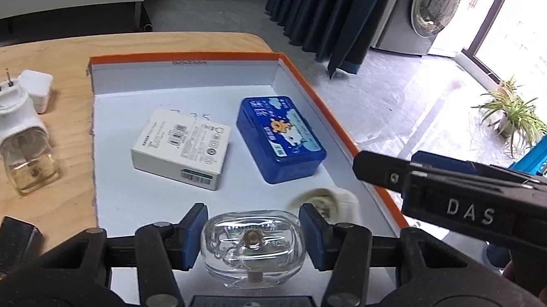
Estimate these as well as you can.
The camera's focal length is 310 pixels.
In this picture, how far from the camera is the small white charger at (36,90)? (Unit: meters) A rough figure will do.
0.26 m
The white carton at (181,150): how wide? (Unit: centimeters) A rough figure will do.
8 cm
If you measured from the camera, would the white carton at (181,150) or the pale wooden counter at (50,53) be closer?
the white carton
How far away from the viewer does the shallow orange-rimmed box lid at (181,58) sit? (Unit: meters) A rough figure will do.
0.33 m
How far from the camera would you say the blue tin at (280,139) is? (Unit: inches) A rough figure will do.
11 in
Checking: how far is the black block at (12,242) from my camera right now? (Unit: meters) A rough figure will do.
0.16 m
